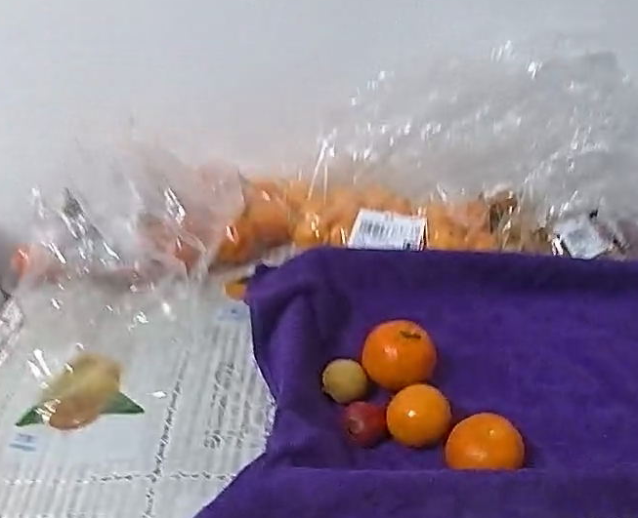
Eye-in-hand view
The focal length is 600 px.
1. What's the depth to the spot at pixel <113, 45>? (in meters)
0.521
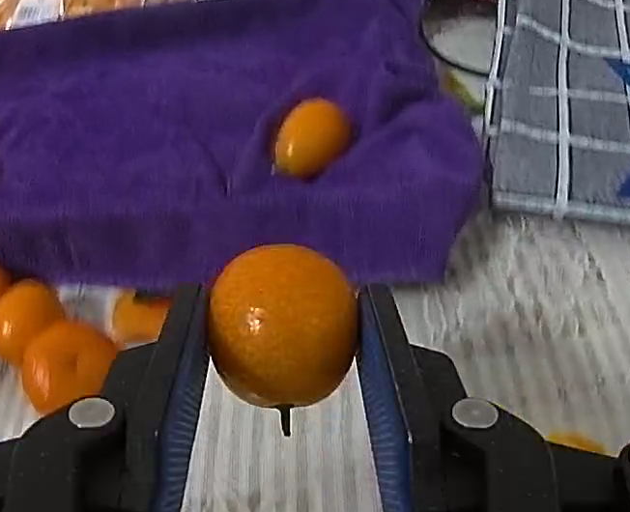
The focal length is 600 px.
2. What's the depth to the spot at pixel <14, 251>? (in meters)
0.241
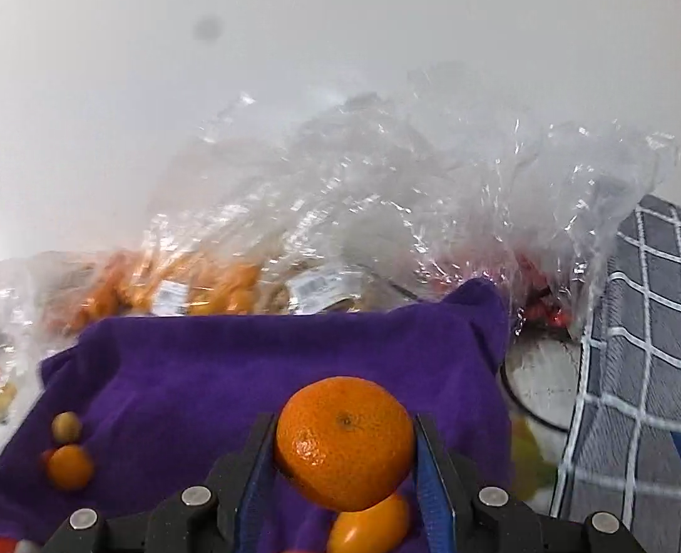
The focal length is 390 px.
3. What's the depth to the spot at pixel <511, 226>? (in meters)
0.231
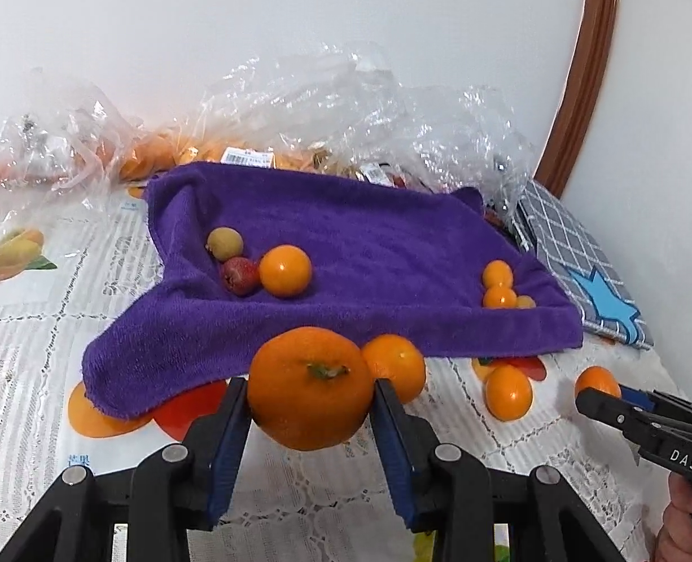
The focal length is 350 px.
4. What's the depth to the spot at pixel <140, 340>? (in meters)
0.130
